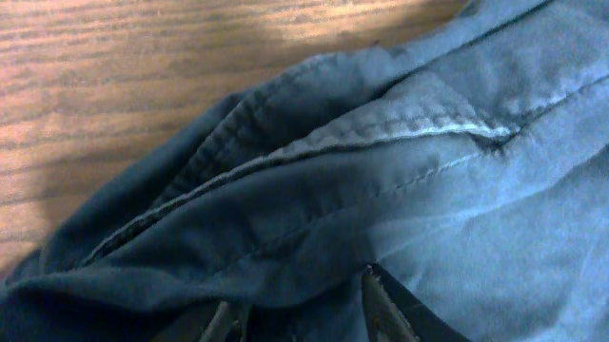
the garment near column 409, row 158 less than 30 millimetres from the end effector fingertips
no

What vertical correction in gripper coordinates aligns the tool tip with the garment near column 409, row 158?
up 27 millimetres

